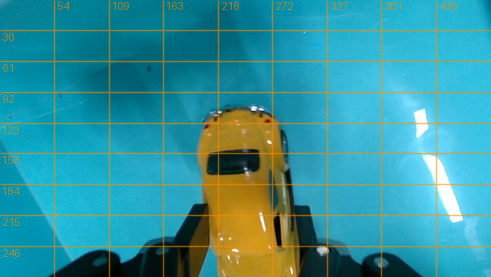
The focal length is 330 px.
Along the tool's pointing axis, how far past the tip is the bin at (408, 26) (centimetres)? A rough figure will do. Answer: Moving straight along its axis, the tool tip reaches the level of the bin at (408, 26) after 1 cm.
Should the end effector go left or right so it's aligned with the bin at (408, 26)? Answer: To center on the bin at (408, 26), the arm must translate right.
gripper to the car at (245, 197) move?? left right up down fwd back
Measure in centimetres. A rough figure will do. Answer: The gripper-frame move from the fingertips to the car at (245, 197) is 0 cm to the left, 2 cm up and 2 cm back.
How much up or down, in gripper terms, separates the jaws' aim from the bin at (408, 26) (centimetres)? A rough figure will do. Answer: In gripper coordinates, the vertical delta from the gripper's pointing axis to the bin at (408, 26) is 10 cm up.
